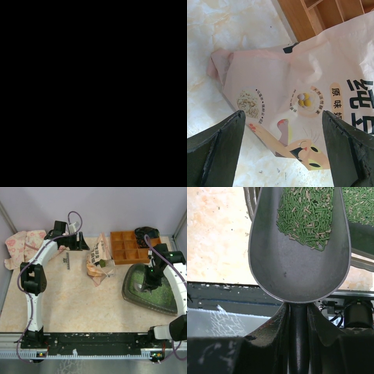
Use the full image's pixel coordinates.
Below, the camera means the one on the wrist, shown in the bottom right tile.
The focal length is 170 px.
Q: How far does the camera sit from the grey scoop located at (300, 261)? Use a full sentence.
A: The range from the camera to the grey scoop located at (300, 261) is 14.8 centimeters.
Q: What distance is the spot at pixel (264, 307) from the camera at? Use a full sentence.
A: The spot at pixel (264, 307) has a depth from the camera of 48.9 centimeters.
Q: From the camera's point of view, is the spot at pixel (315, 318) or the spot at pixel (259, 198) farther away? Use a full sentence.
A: Of the spot at pixel (259, 198) and the spot at pixel (315, 318), the more remote from the camera is the spot at pixel (259, 198).
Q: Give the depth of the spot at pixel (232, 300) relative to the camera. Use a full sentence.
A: From the lens, the spot at pixel (232, 300) is about 52.4 centimeters away.
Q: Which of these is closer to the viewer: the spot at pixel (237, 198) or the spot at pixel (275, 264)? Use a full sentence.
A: When the spot at pixel (237, 198) and the spot at pixel (275, 264) are compared by distance to the camera, the closer is the spot at pixel (275, 264).
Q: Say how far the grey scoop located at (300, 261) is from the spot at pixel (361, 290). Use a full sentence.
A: Between the grey scoop located at (300, 261) and the spot at pixel (361, 290), the distance is 25.9 centimeters.
